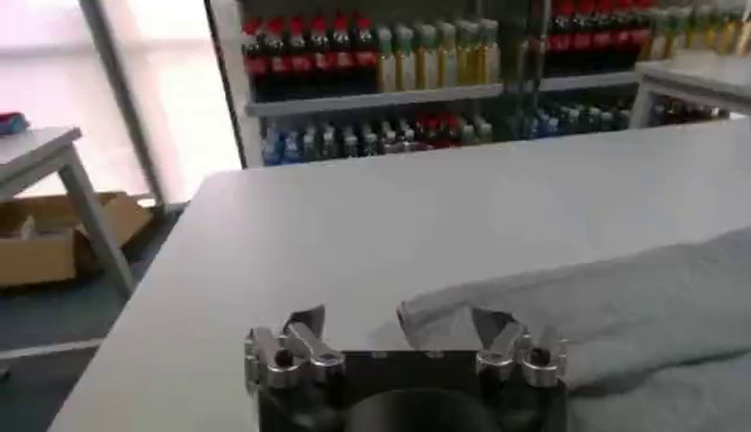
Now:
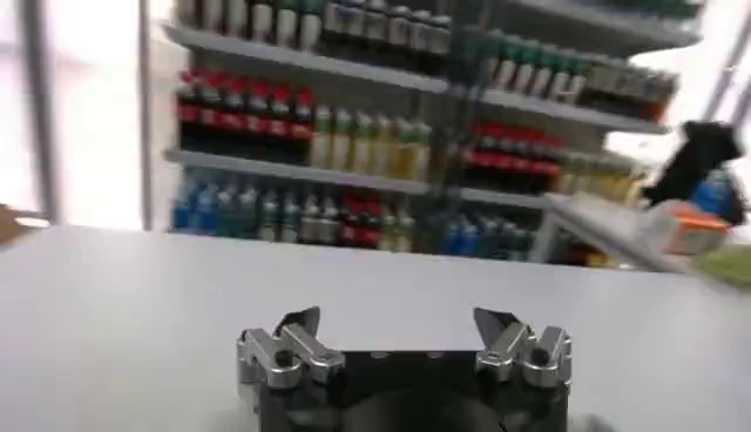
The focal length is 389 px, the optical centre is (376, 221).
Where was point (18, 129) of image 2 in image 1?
[112, 122]
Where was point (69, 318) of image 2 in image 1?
[275, 234]
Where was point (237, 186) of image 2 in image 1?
[317, 127]
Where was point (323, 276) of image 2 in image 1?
[455, 172]
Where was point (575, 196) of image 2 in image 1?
[673, 58]
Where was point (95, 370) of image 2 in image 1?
[319, 262]
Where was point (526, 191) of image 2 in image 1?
[612, 68]
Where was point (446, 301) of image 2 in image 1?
[580, 172]
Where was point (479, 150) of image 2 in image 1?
[553, 35]
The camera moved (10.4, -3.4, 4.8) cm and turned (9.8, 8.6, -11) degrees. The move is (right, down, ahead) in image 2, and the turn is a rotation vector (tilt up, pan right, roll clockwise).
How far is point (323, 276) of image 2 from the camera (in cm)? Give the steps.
In image 1: (455, 172)
Lens distortion: small
Without the rotation = (455, 172) rotated by (-9.8, -8.6, 11) degrees = (397, 249)
Shift in x = 397 − 323 = 74 px
Pixels from centre = 397 − 376 = 21 px
Depth = (focal length × move right − pixels from centre × move ahead) ÷ shift = (389 × 10.4 − 21 × 4.8) ÷ 74 = (4045.6 − 100.8) ÷ 74 = 3944.8 ÷ 74 = 53.3 cm
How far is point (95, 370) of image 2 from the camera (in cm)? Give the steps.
In image 1: (319, 262)
Lens distortion: small
Without the rotation = (319, 262) rotated by (-9.8, -8.6, 11) degrees = (241, 315)
Shift in x = 241 − 95 = 146 px
Pixels from centre = 241 − 376 = -135 px
Depth = (focal length × move right − pixels from centre × move ahead) ÷ shift = (389 × 10.4 − (-135) × 4.8) ÷ 146 = (4045.6 − (-648)) ÷ 146 = 4693.6 ÷ 146 = 32.1 cm
